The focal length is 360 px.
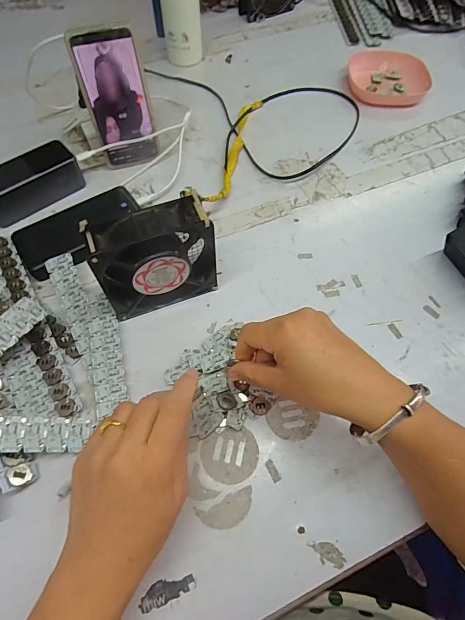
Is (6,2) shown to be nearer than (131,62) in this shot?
No

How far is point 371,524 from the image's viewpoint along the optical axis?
318 millimetres

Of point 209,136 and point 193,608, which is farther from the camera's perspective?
point 209,136

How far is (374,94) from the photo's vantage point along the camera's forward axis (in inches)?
24.32

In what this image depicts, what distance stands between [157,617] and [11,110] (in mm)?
735

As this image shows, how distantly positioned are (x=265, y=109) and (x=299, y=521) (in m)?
0.605

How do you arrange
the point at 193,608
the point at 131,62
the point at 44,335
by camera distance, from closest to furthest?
1. the point at 193,608
2. the point at 44,335
3. the point at 131,62

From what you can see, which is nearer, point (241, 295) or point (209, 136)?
point (241, 295)

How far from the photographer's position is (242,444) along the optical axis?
1.146 feet

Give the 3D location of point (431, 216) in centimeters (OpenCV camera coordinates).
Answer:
(27.6, -12.9, 49.9)

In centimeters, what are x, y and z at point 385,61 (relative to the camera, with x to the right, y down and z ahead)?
(28.6, -46.5, 67.4)

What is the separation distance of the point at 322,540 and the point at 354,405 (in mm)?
141

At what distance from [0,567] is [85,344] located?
0.202 metres

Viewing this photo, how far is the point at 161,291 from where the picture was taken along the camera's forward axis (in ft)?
1.302

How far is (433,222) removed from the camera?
493 mm

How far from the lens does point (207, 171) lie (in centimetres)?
53.8

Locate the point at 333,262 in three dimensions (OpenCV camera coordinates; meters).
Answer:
(0.129, -0.061, 0.459)

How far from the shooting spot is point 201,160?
550 millimetres

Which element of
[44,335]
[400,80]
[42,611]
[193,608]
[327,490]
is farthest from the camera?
[400,80]

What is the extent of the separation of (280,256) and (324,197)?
0.127 m

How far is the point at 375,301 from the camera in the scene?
43.1 cm

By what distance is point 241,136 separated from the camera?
0.576 metres

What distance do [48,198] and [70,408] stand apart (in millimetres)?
304
